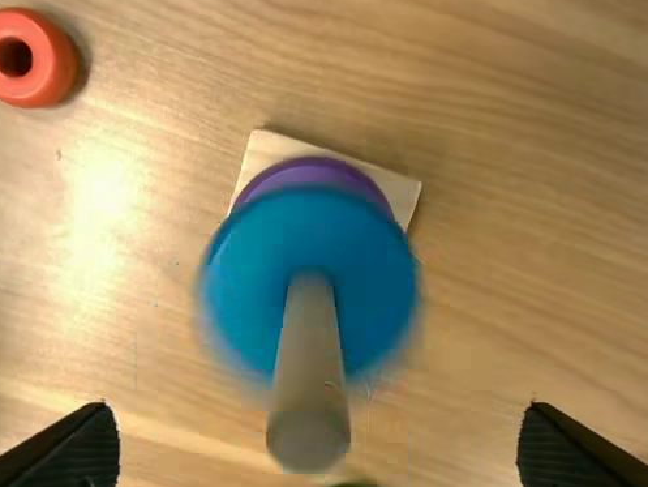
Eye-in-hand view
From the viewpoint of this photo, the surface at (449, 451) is 0.293 m away.
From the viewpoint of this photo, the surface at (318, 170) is 0.206 m away.
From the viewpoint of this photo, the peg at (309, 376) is 0.091 m away.
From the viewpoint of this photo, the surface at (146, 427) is 0.282 m away.
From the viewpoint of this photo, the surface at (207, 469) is 0.289 m away.
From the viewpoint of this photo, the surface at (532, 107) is 0.252 m away.
